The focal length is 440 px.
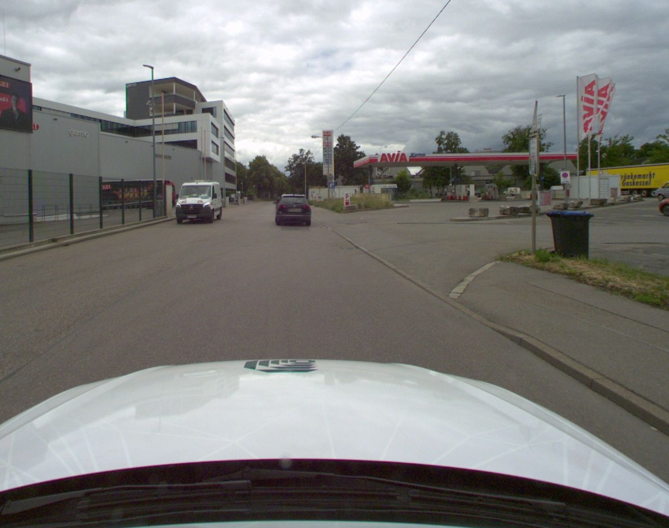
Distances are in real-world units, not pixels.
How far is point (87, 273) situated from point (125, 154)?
2090 inches

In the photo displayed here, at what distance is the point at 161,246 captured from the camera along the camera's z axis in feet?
41.2

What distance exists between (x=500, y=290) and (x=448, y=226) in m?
12.6

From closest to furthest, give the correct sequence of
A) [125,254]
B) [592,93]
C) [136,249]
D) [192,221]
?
[125,254] < [136,249] < [192,221] < [592,93]

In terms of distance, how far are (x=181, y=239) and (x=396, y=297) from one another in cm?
985

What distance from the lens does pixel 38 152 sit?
3531cm

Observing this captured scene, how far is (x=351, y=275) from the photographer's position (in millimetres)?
8866

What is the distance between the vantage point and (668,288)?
6814 mm

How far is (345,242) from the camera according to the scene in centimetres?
1496

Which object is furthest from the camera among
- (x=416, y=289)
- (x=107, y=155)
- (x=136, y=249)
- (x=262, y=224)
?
(x=107, y=155)

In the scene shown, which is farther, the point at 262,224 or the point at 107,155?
the point at 107,155

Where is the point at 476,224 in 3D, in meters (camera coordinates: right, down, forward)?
(6.35, -1.93, 21.23)

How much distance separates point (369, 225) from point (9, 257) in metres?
15.4

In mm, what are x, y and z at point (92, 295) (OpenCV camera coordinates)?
(-3724, 505, 6386)

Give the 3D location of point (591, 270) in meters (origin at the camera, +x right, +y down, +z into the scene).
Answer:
(4.32, 0.04, 8.33)

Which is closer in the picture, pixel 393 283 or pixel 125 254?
pixel 393 283

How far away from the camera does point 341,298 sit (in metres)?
6.84

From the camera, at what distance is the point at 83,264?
9.30 meters

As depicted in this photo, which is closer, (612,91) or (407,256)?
(407,256)

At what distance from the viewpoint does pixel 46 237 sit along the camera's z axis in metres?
14.3

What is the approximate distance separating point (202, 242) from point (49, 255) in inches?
182

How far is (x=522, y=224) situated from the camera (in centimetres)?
2129

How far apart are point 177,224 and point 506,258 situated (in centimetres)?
1629
